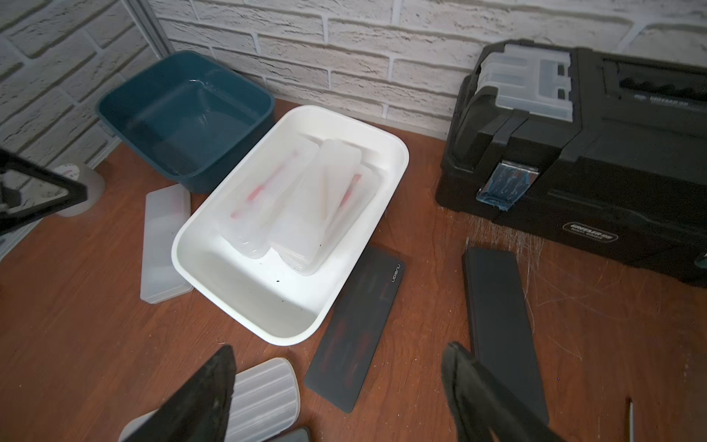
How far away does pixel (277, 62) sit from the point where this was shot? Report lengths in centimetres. About 56.5 centimetres from the camera.
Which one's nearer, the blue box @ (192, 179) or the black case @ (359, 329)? The black case, it seems.
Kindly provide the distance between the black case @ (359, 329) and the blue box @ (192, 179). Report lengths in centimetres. My estimate is 36.0 centimetres.
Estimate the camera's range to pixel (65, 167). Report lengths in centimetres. It's 48.4 centimetres away.
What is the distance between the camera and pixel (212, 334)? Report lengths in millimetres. The camera is 365 millimetres from pixel (212, 334).
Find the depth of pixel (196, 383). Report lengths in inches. Maybe 2.9 inches.
